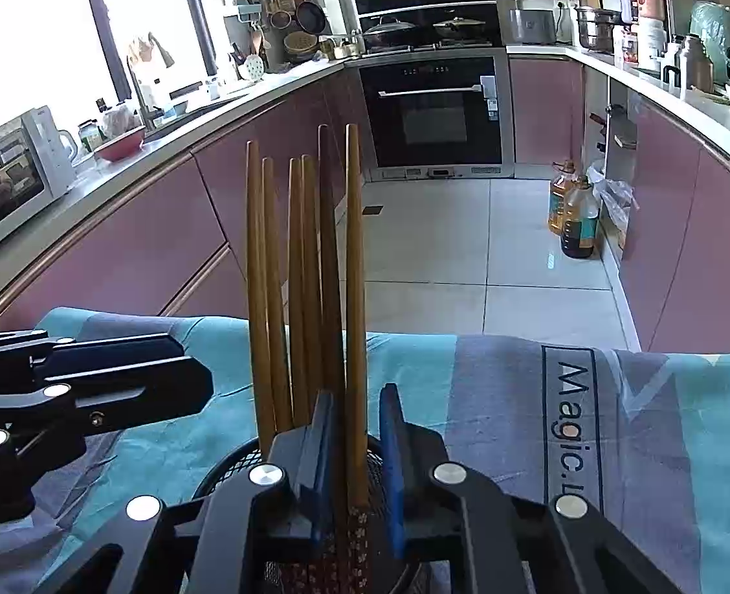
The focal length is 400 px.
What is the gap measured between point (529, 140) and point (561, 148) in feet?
0.636

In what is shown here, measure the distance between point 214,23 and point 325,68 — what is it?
2.599 feet

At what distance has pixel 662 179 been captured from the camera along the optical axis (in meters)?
0.787

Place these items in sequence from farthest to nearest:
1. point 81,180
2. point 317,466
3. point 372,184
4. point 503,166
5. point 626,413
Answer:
point 372,184 > point 503,166 > point 81,180 > point 626,413 > point 317,466

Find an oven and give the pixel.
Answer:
[431, 113]

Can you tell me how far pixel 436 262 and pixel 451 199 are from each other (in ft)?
2.019

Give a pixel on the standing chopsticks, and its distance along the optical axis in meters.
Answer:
[312, 276], 0.138 meters

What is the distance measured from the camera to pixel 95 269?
2.418ft

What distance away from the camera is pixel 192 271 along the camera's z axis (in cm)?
105.7

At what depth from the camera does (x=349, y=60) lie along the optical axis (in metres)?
2.023

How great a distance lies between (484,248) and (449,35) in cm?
127.9

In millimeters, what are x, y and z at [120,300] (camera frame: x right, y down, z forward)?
(-573, 7, 809)

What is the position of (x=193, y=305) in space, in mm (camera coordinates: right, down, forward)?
(-487, 23, 1056)

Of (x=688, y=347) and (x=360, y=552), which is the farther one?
(x=688, y=347)

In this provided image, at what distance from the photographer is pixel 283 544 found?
64 mm

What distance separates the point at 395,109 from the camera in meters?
2.135

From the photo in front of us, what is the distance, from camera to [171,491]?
0.235 metres

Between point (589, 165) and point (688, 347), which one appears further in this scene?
point (589, 165)

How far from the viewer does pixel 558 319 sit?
51.14 inches
